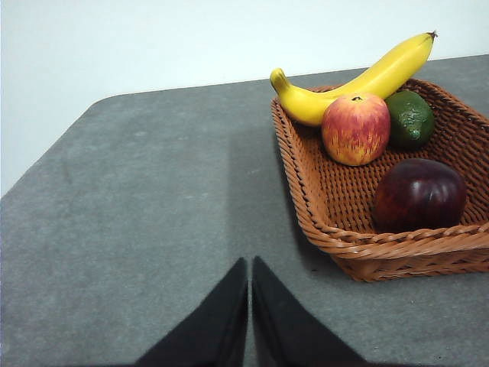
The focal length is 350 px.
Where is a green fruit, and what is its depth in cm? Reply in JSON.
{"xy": [411, 115], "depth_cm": 35.8}
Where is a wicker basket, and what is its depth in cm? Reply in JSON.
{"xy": [331, 193], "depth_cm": 33.6}
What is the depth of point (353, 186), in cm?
34.1
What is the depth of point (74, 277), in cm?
28.7
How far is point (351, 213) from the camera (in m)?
0.309
